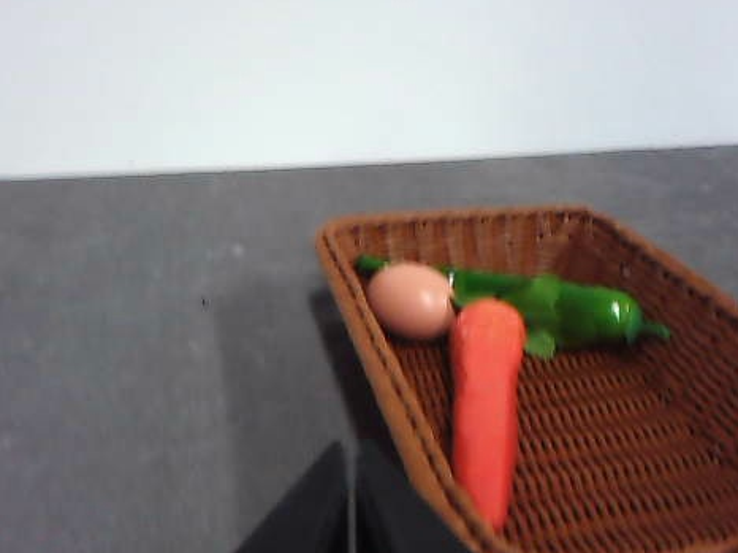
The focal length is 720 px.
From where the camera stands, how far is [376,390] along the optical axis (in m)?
0.29

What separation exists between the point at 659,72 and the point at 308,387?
60.7 centimetres

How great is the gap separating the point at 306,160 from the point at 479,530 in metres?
0.57

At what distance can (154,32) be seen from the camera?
2.155 feet

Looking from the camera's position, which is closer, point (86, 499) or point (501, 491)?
point (501, 491)

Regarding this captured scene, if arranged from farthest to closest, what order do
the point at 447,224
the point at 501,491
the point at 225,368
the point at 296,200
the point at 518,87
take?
1. the point at 518,87
2. the point at 296,200
3. the point at 447,224
4. the point at 225,368
5. the point at 501,491

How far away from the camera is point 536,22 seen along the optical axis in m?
0.74

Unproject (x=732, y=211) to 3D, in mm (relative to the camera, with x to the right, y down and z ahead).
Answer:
(334, -60, 674)

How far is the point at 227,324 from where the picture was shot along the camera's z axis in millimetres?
458

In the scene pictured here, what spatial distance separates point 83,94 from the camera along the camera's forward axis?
667mm

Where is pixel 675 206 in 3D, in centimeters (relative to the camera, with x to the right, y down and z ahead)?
(28.4, -6.5, 67.8)

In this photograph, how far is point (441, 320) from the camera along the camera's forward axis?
40.5cm

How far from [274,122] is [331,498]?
0.66 meters

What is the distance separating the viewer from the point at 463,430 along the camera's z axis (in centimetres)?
31.0

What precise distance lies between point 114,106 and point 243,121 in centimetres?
12.0

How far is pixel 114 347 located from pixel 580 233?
305mm

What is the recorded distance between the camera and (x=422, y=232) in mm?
472

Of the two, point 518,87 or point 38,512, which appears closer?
point 38,512

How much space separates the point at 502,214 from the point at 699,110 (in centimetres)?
48.0

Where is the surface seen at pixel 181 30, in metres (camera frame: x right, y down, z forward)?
(-0.172, -0.226, 0.663)

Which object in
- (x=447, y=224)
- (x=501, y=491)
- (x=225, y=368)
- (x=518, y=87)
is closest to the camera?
(x=501, y=491)

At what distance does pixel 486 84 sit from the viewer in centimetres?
75.9

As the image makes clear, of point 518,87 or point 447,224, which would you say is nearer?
point 447,224
